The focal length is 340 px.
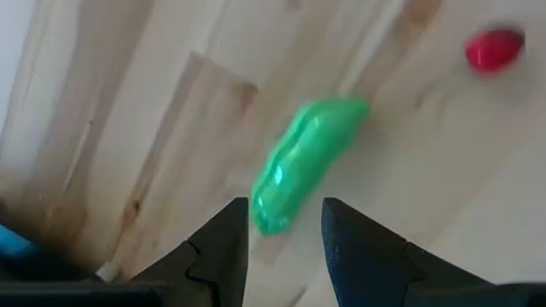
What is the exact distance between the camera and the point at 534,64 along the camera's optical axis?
17.5cm

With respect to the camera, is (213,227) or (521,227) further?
(521,227)

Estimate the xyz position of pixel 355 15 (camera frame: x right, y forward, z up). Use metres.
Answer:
(0.042, 0.178, 0.071)

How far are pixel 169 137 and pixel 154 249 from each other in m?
0.083

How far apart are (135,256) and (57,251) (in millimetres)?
63

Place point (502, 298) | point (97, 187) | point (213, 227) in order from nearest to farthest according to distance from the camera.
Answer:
point (502, 298), point (213, 227), point (97, 187)

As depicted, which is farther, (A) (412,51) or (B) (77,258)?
(B) (77,258)

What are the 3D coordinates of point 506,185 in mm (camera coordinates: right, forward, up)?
(129, 193, -18)

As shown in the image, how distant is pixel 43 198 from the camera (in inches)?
9.22

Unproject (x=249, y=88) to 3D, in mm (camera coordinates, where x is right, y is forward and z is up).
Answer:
(-13, 195, 37)

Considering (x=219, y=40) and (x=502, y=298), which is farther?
(x=219, y=40)

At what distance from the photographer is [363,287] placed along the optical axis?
0.076 meters

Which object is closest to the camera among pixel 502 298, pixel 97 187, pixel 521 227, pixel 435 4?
pixel 502 298

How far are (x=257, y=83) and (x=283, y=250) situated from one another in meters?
0.107

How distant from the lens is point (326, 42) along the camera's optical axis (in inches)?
7.20

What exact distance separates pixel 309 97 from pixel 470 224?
0.390 feet

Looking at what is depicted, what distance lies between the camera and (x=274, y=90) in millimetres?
193

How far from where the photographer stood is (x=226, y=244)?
7.2 cm

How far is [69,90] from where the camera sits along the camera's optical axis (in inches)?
8.30

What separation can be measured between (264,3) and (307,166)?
0.293 feet

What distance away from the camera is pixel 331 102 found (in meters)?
0.178

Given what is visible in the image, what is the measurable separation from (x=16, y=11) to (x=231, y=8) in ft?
0.447

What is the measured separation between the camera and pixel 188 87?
0.199 m
